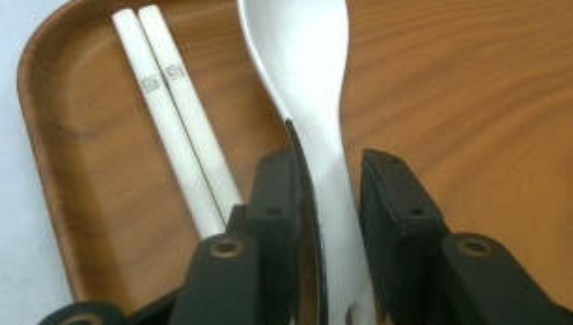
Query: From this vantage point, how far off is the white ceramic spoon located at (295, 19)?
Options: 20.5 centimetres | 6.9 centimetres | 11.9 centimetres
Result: 11.9 centimetres
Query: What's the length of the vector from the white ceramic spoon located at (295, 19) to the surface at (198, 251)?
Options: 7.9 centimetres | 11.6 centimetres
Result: 7.9 centimetres
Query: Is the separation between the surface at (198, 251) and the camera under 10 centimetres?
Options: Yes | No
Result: Yes
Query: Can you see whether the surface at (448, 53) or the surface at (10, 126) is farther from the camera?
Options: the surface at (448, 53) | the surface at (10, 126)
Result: the surface at (448, 53)
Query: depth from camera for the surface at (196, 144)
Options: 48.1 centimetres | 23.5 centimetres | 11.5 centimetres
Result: 11.5 centimetres
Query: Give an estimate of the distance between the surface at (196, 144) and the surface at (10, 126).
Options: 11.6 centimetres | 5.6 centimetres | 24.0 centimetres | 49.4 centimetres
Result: 5.6 centimetres
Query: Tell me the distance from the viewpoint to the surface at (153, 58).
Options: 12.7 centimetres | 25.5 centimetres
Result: 12.7 centimetres
